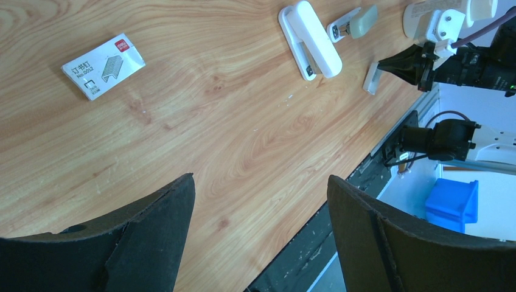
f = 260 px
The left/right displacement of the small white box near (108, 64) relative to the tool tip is twelve centimetres to the left.
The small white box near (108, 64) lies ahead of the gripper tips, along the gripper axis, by ten centimetres.
